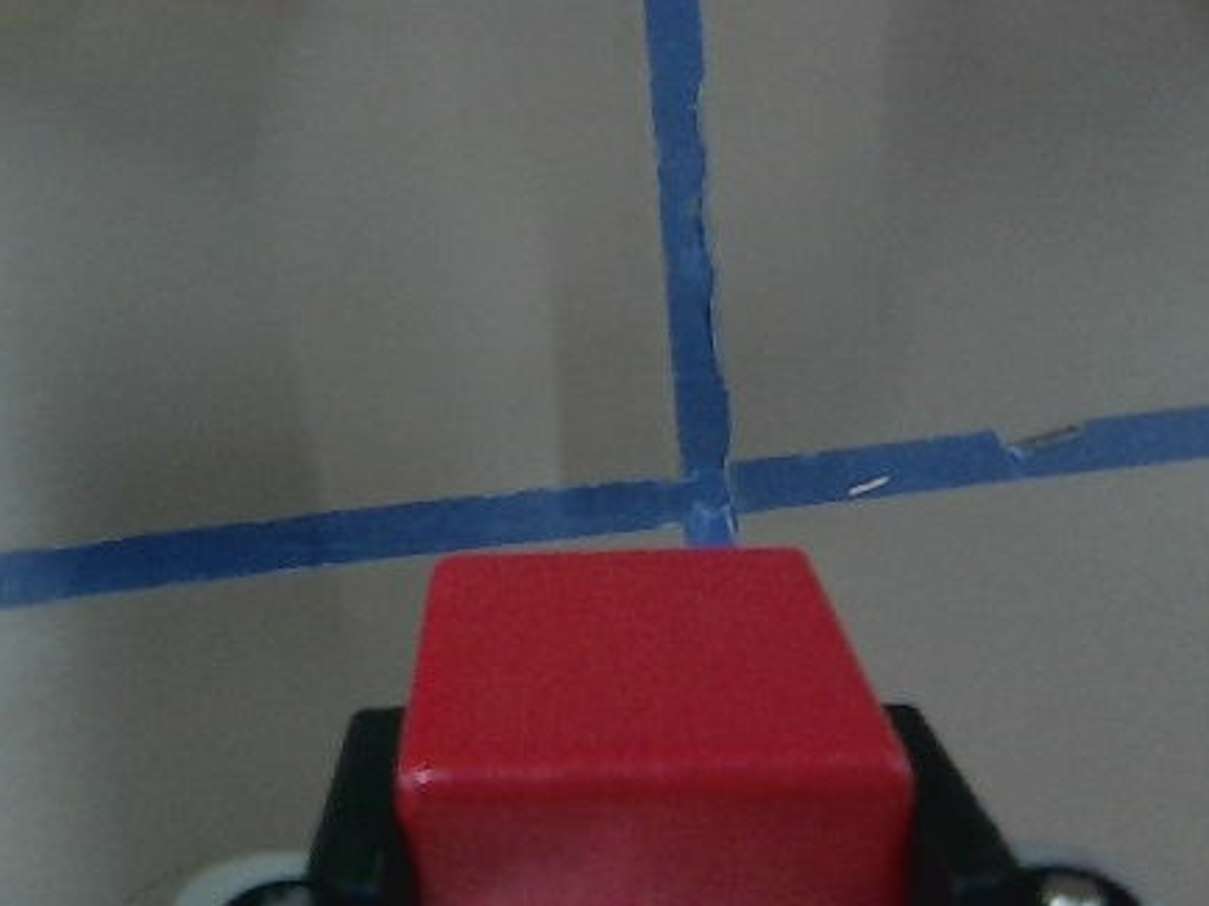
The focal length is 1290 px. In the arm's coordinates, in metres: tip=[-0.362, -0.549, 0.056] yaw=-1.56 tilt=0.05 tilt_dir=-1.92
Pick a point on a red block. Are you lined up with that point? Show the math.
Red block: pixel (656, 784)
Going straight down, the gripper lands at: (631, 776)
Gap right in the image ≈ -0.002 m
Gap up in the image ≈ 0.015 m
Image right, in the arm's axes = (cos(yaw), sin(yaw)) = (cos(-1.56), sin(-1.56)) = (0.011, -1.000)
Image up, in the arm's axes = (-sin(yaw), cos(yaw)) = (1.000, 0.011)
Move = gap right · image right + gap up · image up = -0.002 · (0.011, -1.000) + 0.015 · (1.000, 0.011) = (0.015, 0.002) m
Goal = tip + move = (-0.362, -0.549) + (0.015, 0.002) = (-0.347, -0.547) m
Distance to move = √(0.015² + 0.002²) = 0.015 m
Lined up (within 0.02 m)? 0.015 < 0.02, so yes
